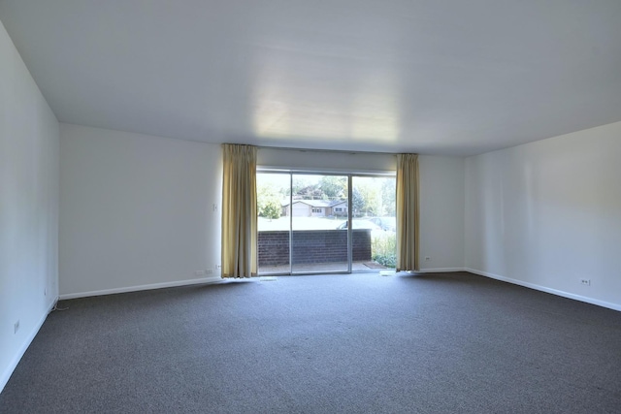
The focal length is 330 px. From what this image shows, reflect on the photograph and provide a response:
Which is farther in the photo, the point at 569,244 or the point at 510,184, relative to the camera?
the point at 510,184

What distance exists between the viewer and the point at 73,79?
10.5ft

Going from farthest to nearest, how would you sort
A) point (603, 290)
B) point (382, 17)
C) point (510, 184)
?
point (510, 184), point (603, 290), point (382, 17)

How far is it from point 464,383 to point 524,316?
7.42ft

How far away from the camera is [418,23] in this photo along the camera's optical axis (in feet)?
7.19

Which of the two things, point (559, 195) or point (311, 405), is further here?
point (559, 195)

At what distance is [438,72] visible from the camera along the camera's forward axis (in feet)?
9.62

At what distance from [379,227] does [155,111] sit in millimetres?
4862

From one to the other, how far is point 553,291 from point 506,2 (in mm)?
5173

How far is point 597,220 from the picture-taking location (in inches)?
191

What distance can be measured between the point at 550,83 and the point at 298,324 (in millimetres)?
3635

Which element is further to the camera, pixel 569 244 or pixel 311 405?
pixel 569 244

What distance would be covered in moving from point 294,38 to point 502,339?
3.56 m

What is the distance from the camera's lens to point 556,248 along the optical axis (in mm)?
5406

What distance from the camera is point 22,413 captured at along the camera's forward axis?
7.30 feet

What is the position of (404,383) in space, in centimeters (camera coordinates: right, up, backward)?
(74, -140, -265)

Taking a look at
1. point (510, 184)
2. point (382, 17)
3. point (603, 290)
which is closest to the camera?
point (382, 17)

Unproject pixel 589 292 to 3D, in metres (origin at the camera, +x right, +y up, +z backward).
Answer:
(4.12, -1.26, -4.94)

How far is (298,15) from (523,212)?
18.5ft

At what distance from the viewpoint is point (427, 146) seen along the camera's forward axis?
6.37m

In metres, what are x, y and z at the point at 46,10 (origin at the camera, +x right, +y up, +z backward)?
(-1.66, 1.24, -2.10)

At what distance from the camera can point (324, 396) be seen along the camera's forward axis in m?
2.46

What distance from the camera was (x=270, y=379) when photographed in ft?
8.83
